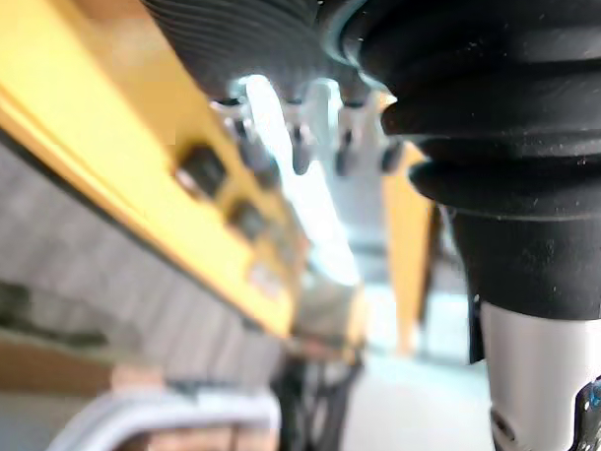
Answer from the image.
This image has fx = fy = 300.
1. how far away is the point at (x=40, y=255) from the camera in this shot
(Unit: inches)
23.2in from the camera.
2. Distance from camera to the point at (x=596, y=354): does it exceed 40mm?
Yes.
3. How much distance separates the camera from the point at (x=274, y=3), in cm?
Somewhere near 7.6cm.
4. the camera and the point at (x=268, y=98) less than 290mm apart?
Yes.
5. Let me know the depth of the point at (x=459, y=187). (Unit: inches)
2.7in or so.
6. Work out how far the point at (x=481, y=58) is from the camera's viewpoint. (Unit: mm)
It's roughly 54mm from the lens.
